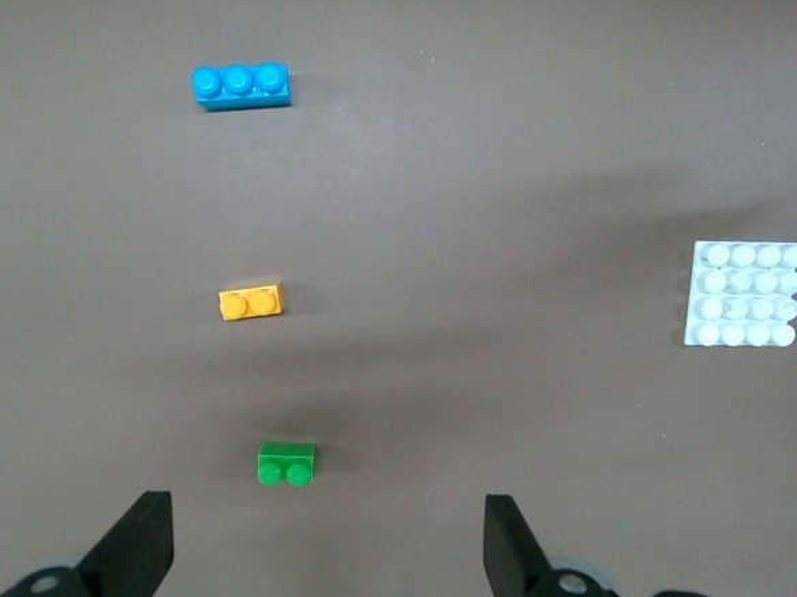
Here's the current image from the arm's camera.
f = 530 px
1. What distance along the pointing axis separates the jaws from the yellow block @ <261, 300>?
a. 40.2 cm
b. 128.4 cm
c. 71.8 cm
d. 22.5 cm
a
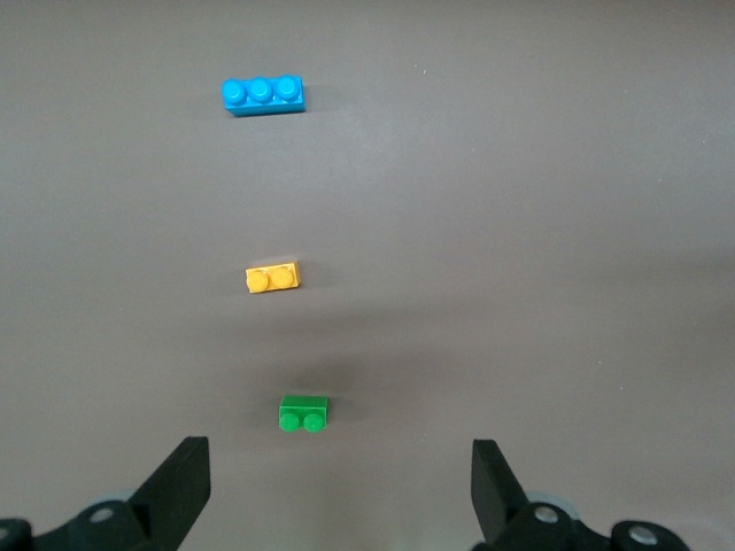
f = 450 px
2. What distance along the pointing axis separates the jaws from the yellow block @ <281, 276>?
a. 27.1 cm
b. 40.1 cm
b
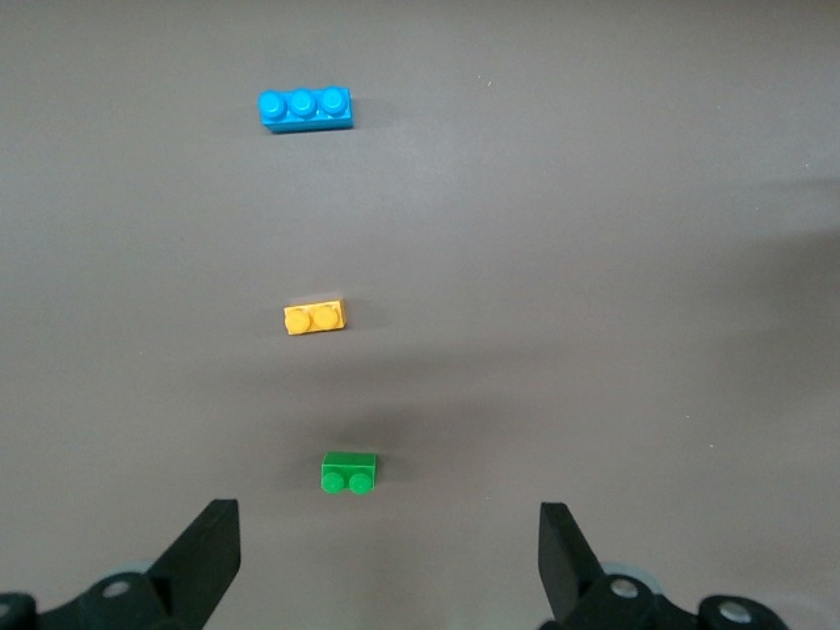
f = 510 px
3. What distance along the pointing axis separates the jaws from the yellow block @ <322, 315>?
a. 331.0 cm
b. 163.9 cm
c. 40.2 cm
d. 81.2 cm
c
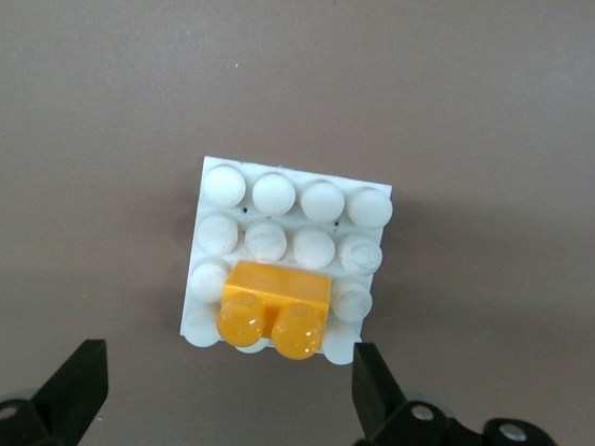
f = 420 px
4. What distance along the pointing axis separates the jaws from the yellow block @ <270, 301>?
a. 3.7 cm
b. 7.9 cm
b
